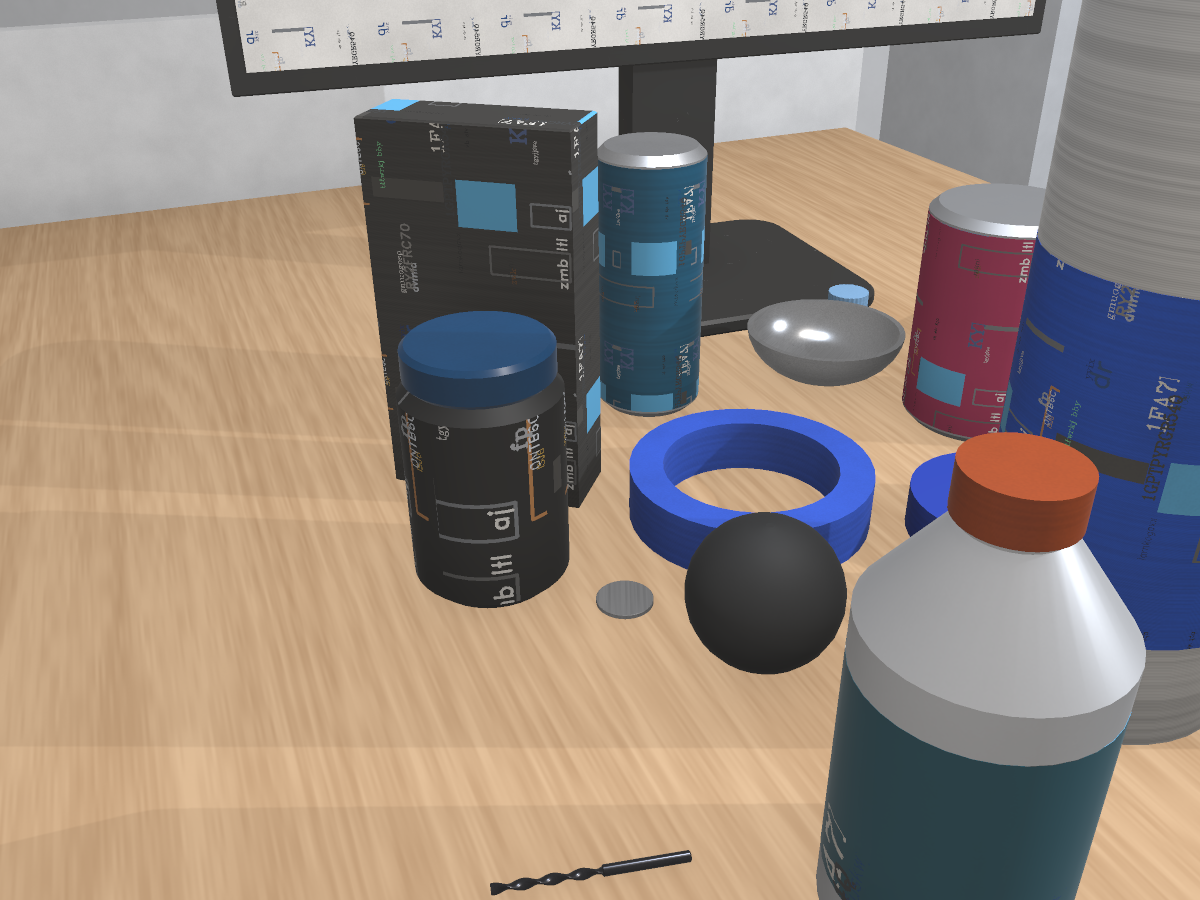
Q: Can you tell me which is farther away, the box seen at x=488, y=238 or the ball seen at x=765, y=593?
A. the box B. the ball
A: A
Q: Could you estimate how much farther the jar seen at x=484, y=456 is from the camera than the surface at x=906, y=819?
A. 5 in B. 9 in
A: A
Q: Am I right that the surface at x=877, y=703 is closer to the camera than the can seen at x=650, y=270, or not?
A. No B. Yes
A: B
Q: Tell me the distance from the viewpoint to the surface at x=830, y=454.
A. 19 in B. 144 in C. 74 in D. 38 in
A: A
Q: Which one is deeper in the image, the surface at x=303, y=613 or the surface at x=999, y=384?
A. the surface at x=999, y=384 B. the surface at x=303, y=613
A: A
